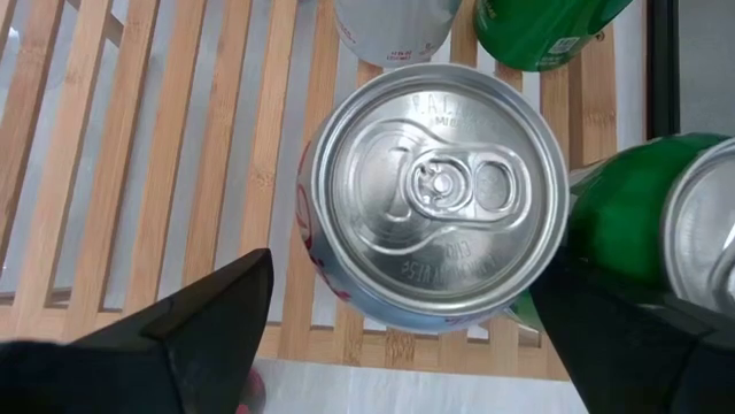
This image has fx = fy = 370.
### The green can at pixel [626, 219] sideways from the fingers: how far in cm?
5.4 to the right

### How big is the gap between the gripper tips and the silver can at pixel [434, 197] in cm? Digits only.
3.3

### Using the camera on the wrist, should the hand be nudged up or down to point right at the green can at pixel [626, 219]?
up

